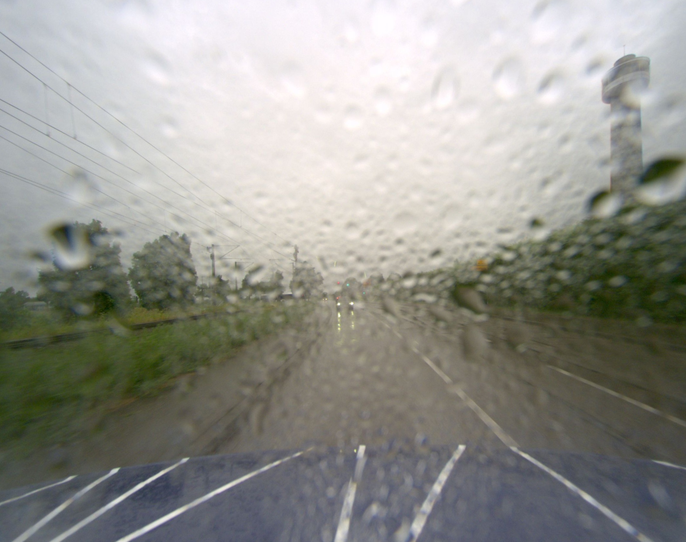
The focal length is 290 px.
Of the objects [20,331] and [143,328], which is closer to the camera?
[20,331]

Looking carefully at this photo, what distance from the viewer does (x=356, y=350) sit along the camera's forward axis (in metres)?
8.73

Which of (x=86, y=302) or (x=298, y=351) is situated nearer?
(x=298, y=351)

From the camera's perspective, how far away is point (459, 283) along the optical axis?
86.4ft

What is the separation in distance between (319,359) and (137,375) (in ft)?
13.2

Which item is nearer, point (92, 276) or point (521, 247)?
point (521, 247)

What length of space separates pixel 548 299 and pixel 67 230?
1261 inches

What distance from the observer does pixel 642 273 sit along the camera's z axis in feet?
29.5

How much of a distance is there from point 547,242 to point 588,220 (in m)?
3.01

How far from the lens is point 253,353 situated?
8176 mm

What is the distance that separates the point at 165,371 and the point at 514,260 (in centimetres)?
1811

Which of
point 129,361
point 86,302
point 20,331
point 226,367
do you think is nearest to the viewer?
point 129,361

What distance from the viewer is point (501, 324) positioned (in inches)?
520

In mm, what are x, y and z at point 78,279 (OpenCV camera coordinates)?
(-18570, 731, 22357)

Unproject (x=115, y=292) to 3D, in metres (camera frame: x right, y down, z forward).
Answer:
(-17.09, 1.79, 23.65)

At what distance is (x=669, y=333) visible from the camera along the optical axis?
303 inches

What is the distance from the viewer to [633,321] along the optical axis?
9.32m

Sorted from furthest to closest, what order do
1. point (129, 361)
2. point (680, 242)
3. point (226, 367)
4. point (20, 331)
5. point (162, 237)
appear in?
point (162, 237) > point (20, 331) > point (680, 242) > point (226, 367) > point (129, 361)

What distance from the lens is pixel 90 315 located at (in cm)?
2259

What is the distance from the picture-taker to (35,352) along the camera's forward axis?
9433 millimetres

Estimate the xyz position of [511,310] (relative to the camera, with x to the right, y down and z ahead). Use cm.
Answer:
(1035, 243, 1716)

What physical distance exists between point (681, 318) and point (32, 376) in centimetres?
1407

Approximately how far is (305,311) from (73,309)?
16514 mm
